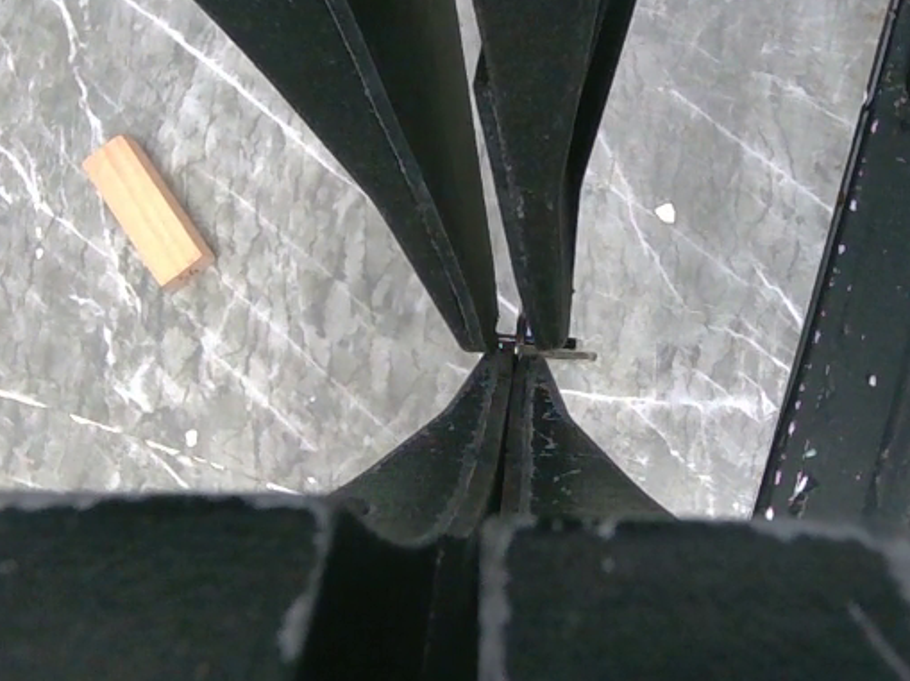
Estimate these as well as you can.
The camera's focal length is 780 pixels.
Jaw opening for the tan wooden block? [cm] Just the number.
2.8

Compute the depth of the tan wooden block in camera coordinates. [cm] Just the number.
36.0

